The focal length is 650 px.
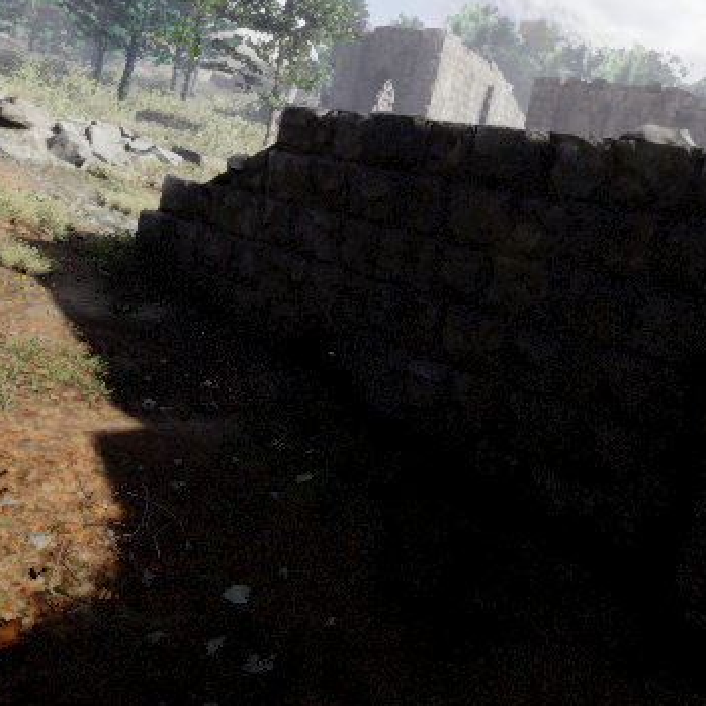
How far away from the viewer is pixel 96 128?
534 inches

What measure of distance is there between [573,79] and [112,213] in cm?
2126

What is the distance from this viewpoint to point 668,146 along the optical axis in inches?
151

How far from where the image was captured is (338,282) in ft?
19.6

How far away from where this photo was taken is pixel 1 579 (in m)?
3.26

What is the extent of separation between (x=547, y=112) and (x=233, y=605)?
26.0 m

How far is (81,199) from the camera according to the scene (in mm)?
9942

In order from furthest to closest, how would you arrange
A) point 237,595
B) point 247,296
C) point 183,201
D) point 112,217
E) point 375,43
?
1. point 375,43
2. point 112,217
3. point 183,201
4. point 247,296
5. point 237,595

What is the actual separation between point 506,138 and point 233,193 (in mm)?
3321

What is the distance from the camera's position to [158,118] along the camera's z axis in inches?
910

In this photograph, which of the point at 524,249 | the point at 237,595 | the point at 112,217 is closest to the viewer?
the point at 237,595

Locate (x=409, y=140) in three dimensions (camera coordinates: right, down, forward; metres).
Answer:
(0.48, -1.80, 5.31)

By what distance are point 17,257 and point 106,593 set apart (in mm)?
4294

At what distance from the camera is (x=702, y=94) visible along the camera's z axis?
57281 millimetres

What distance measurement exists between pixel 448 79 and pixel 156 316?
85.7ft

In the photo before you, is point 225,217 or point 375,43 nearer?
point 225,217

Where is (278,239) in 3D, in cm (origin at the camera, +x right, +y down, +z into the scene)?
(-70, -114, 652)

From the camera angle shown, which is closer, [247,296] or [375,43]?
[247,296]

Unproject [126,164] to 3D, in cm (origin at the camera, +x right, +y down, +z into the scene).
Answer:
(-419, -364, 1298)

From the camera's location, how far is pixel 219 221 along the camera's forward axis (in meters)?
7.16

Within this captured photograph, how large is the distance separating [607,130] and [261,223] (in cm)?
2152

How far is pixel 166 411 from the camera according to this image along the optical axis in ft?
16.5

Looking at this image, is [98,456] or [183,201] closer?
[98,456]
